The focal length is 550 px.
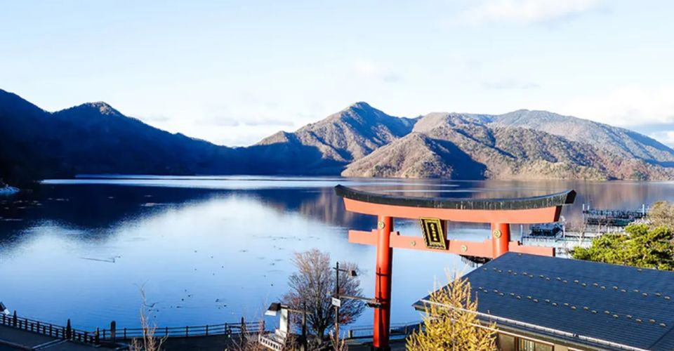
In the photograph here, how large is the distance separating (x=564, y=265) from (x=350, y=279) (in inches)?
856

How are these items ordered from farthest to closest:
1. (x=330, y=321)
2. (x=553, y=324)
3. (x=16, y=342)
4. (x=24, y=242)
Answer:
(x=24, y=242), (x=330, y=321), (x=16, y=342), (x=553, y=324)

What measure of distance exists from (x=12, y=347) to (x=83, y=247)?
45.7 meters

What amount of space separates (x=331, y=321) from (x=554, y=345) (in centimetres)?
1820

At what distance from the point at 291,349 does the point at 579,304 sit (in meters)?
13.0

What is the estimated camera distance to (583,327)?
1355cm

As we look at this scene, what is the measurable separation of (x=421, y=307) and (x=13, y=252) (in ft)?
196

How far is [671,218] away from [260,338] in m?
54.5

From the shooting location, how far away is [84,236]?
74125 mm

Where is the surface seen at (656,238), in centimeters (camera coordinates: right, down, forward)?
(1669, 328, 2888)

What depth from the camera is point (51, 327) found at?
88.9ft

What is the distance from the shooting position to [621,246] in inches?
1187

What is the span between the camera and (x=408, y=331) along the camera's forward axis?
96.4ft

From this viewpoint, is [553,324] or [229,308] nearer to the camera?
[553,324]

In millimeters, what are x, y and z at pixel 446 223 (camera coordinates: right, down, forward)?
(4513, 1988, 22875)

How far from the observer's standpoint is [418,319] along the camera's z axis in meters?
39.4

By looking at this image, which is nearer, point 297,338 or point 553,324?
point 553,324

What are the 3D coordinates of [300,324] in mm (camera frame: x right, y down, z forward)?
(-2030, 8376, 31062)

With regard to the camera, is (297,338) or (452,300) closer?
(452,300)

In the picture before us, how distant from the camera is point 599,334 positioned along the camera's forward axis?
13.1 metres

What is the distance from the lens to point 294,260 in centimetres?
5731

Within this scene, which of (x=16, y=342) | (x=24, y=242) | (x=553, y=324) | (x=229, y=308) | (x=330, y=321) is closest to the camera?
(x=553, y=324)

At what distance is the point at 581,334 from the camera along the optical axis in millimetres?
13219
